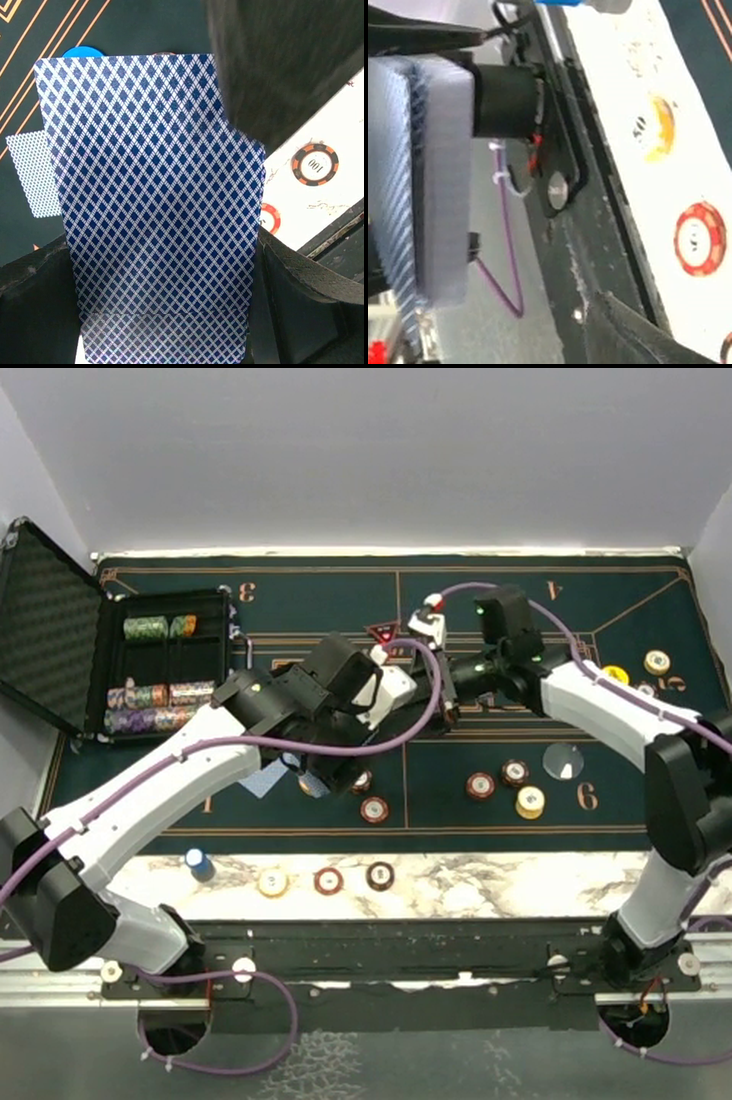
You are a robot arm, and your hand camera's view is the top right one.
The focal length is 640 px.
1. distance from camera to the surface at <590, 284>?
485 millimeters.
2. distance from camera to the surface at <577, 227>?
506 millimeters.
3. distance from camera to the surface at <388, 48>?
178 millimeters.
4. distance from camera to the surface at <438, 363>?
870 millimeters.
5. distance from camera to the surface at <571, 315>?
509 millimeters.
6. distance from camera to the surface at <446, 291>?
164 millimeters.
